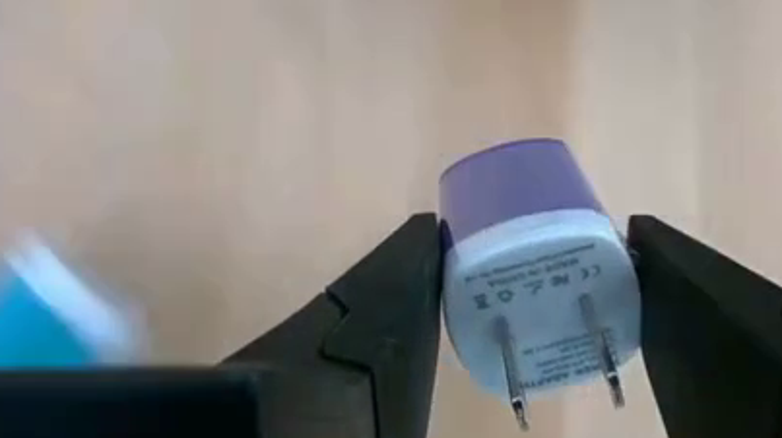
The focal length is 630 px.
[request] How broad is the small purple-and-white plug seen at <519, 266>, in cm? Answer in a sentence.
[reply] The width of the small purple-and-white plug seen at <519, 266> is 3 cm.
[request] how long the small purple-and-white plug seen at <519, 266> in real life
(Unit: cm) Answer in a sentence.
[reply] The estimate for the length of the small purple-and-white plug seen at <519, 266> is 4 cm.
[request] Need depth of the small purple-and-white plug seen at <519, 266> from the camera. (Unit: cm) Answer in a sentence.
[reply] From where the picture was taken, the small purple-and-white plug seen at <519, 266> is about 9 cm away.
